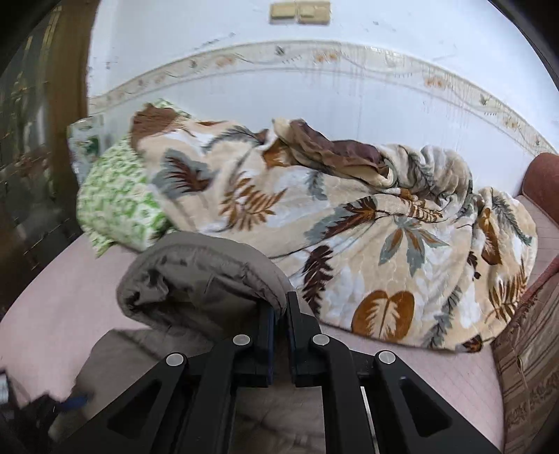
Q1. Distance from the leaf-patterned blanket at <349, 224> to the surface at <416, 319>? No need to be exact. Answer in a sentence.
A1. The distance is about 209 millimetres.

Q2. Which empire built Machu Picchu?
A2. Machu Picchu was built by the Inca Empire.

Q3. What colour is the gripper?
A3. Black

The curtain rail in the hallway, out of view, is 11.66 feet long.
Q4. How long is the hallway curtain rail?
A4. The hallway curtain rail is 11.66 feet long.

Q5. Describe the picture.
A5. A black gripper is over a bed with a crumpled grey cloth, a cream blanket printed with autumn leaves and a green and white pillow against a pale wall.

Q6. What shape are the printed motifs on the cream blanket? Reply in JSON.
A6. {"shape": "leaf"}

